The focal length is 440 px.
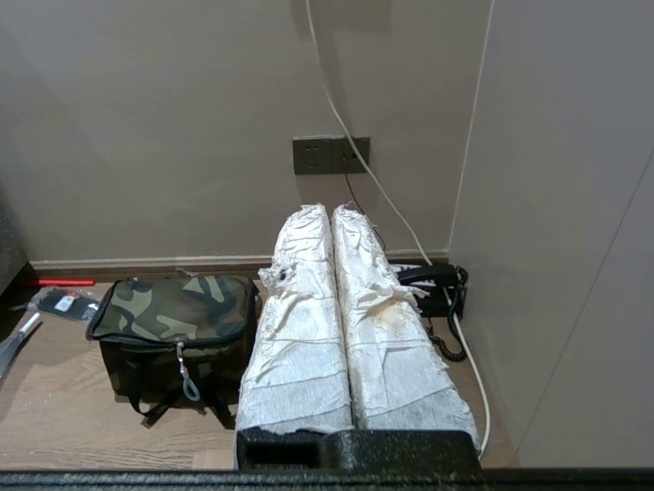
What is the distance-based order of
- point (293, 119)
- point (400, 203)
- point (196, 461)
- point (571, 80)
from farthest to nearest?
point (400, 203) > point (293, 119) > point (196, 461) > point (571, 80)

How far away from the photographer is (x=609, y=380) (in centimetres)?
56.0

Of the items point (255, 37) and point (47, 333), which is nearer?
point (255, 37)

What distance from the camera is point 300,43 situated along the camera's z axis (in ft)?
2.844

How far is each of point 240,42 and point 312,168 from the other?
0.312 metres

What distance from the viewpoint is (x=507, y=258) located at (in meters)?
0.835

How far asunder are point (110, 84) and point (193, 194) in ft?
0.988

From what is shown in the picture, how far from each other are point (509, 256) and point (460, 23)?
46.0 centimetres

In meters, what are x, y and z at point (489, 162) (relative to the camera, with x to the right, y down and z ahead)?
(0.322, -0.165, 0.906)

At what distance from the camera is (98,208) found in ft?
3.492

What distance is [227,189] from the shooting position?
105.1 cm

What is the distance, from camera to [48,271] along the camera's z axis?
1.165 metres

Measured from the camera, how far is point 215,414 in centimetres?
87.2

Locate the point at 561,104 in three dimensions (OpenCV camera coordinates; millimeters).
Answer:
(333, -202, 653)

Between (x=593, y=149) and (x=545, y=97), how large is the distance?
0.490 feet

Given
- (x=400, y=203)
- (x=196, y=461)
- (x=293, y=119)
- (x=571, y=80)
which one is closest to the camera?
(x=571, y=80)

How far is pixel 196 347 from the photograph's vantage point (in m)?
0.806

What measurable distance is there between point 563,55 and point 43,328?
1227mm

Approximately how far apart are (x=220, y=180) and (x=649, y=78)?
2.667ft

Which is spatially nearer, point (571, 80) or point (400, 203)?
point (571, 80)

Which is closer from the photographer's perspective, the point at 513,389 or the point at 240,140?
the point at 513,389

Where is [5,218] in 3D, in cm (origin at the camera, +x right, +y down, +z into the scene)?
(-79.9, -6.7, 101.5)

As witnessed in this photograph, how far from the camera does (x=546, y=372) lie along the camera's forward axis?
2.328 feet
